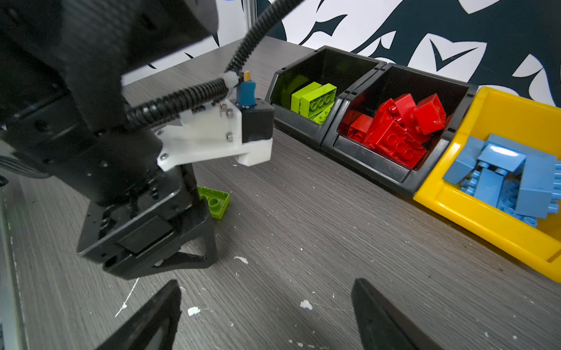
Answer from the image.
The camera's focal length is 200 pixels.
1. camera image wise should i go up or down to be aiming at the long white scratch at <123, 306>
Move the hand down.
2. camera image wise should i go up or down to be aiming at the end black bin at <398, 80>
Move the hand up.
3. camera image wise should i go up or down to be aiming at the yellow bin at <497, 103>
Move the hand up.
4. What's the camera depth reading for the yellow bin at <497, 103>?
Somewhere near 25.4 cm.
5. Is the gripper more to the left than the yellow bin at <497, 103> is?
Yes
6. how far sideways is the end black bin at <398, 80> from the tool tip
Around 21.4 cm right.
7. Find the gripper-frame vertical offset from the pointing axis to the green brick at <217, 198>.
The gripper should go 4.8 cm down.
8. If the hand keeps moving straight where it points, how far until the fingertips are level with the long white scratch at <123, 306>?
5.6 cm more.
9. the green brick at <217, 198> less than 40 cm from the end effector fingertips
Yes
